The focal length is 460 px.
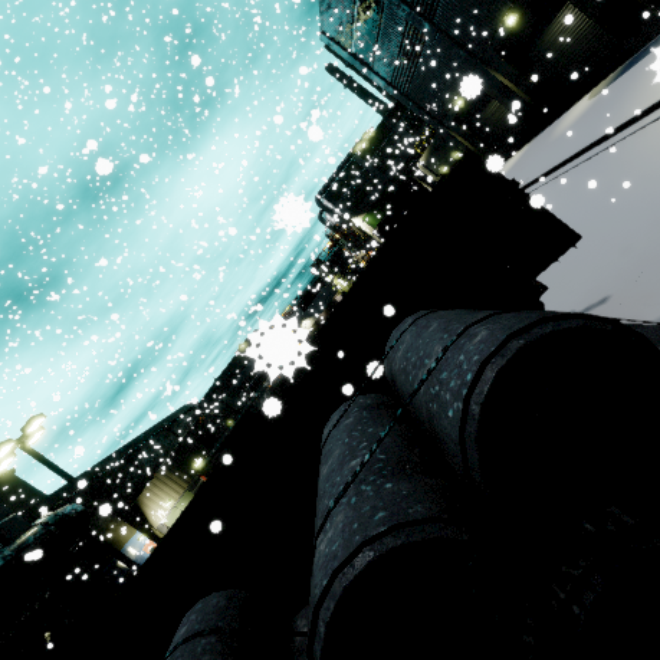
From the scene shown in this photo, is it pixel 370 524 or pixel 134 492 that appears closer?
pixel 370 524

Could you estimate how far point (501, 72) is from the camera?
21.3m

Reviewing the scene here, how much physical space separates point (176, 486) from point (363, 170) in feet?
178

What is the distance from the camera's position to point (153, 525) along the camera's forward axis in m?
36.5

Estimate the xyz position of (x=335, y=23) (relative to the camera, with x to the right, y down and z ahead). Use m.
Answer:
(0.41, -19.23, 27.46)

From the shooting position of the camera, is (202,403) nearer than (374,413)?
No

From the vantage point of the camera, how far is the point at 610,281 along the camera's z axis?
7.72m

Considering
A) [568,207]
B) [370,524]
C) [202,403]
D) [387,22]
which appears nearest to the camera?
[370,524]

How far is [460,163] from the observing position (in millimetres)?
5755

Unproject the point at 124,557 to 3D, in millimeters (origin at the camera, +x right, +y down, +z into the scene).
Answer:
(-13089, 14527, 32327)

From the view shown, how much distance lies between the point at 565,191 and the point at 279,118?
9644 millimetres

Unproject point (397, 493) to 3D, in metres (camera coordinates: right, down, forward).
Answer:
(0.28, 0.64, 1.87)

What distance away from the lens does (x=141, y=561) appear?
32.8m

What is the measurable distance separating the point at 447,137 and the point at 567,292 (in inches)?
980

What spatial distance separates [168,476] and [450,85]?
33.2m

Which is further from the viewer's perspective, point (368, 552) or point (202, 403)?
point (202, 403)

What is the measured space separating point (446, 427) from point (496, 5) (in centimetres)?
2240

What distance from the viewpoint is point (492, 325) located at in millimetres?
1872

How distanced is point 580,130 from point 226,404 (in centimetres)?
3659

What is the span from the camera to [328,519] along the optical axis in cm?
209

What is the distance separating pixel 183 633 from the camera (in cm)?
366

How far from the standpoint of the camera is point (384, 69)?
1118 inches

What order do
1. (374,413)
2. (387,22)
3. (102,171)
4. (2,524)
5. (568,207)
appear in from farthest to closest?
(387,22)
(2,524)
(568,207)
(102,171)
(374,413)
